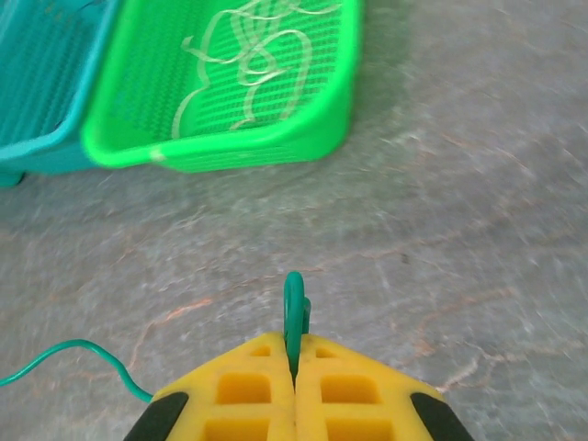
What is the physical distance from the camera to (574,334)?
0.689ft

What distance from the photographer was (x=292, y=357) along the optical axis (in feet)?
0.253

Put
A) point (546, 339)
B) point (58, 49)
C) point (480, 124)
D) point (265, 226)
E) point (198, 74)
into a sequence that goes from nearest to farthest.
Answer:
1. point (546, 339)
2. point (480, 124)
3. point (265, 226)
4. point (198, 74)
5. point (58, 49)

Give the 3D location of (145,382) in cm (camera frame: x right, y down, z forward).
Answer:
(-14.0, 15.2, 32.8)

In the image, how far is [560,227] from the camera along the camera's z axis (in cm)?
23.0

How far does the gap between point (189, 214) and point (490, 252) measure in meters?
0.277

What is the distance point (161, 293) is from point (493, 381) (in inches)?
11.45

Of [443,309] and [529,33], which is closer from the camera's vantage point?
[443,309]

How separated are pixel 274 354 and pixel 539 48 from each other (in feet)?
1.040

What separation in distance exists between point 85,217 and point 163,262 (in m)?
0.159

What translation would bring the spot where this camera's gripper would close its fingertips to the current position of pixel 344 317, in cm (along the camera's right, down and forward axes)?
(3.5, 4.0, 17.7)

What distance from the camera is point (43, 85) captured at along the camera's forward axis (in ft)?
1.704

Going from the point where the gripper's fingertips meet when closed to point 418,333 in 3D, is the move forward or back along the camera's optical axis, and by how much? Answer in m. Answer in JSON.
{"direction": "forward", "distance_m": 0.152}

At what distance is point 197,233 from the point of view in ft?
1.181

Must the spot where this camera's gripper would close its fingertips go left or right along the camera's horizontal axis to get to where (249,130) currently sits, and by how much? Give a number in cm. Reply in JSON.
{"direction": "left", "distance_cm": 3.3}

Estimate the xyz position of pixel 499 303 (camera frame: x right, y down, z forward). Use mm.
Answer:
(131, 56, 231)

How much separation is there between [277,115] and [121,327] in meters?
0.266

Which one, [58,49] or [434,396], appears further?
[58,49]

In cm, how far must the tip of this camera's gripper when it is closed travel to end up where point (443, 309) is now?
18.2

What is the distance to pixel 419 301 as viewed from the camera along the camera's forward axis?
25.2cm

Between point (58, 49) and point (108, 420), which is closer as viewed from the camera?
point (108, 420)

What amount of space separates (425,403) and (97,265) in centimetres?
43.0

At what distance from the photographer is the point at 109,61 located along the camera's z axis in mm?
350

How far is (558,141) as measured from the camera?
0.247 meters

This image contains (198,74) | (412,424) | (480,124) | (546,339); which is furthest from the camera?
(198,74)

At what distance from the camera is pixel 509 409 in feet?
0.693

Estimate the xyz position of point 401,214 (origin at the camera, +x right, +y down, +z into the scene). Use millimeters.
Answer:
(81, -2, 278)
